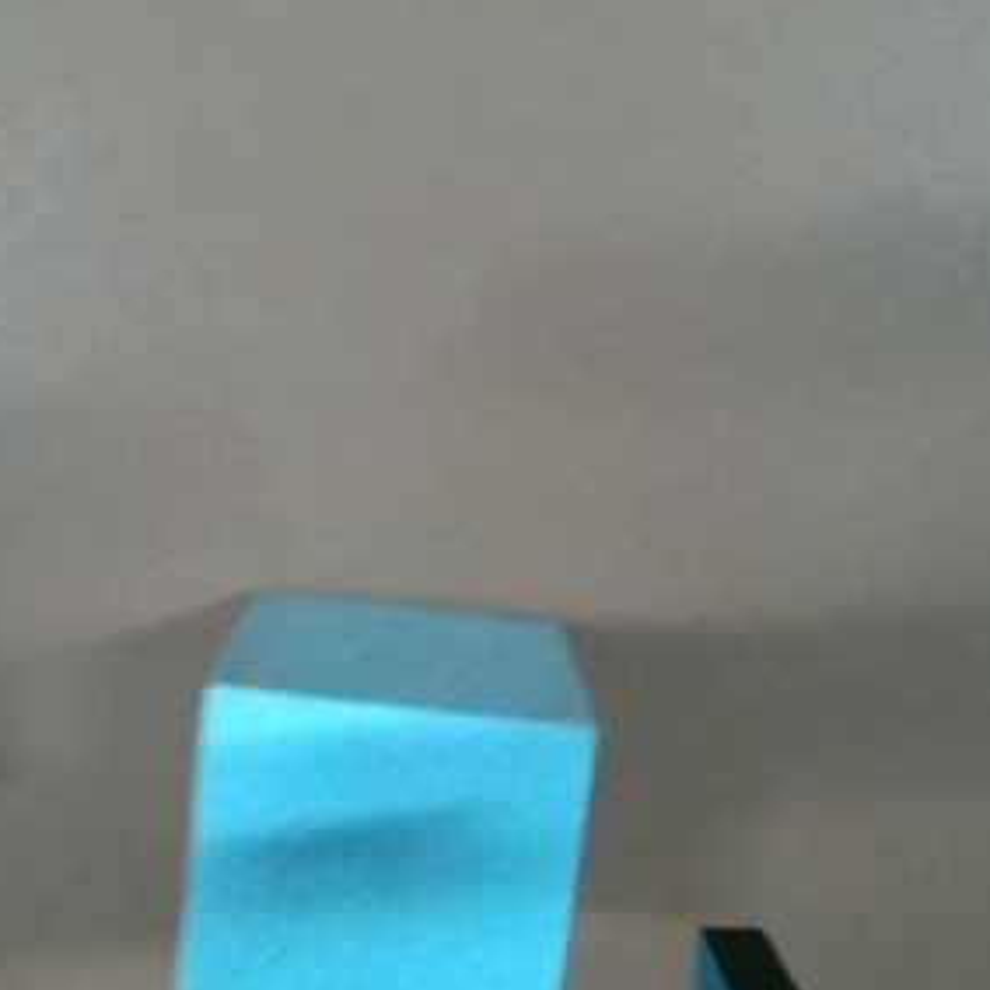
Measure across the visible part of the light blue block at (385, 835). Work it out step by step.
Physical size ≈ 6.0 cm
Opposite edges: (190, 811), (582, 860)
Size in the image = √((582 - 190)² + (860 - 811)²) = 395 px
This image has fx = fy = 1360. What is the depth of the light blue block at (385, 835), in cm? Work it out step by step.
Depth = focal length × physical size / size in the image = 1360 × 6.0 / 395 = 20.7 cm
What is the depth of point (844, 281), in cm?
25.0
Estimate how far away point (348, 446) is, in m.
0.259
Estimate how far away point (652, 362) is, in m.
0.254
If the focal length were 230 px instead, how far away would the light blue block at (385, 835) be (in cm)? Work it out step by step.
Depth = focal length × physical size / size in the image = 230 × 6.0 / 395 = 3.5 cm
